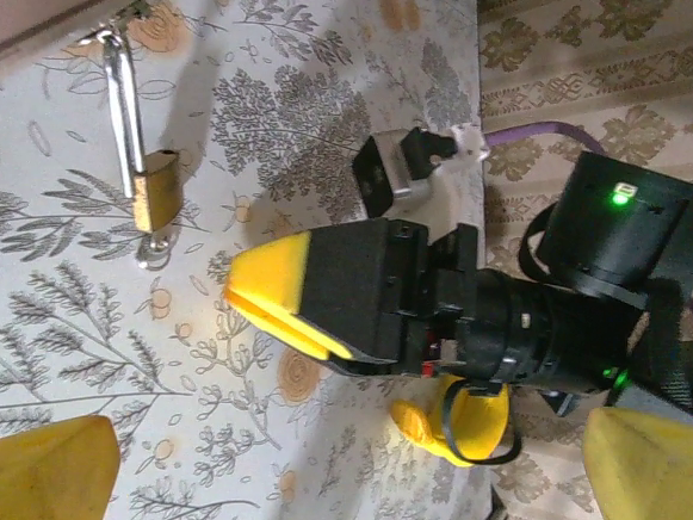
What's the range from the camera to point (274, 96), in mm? 276
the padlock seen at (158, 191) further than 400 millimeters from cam nope
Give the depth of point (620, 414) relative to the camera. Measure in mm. 85
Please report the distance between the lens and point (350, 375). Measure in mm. 237
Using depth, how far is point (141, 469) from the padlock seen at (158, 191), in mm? 122
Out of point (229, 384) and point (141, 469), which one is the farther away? point (229, 384)
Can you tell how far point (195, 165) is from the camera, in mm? 229
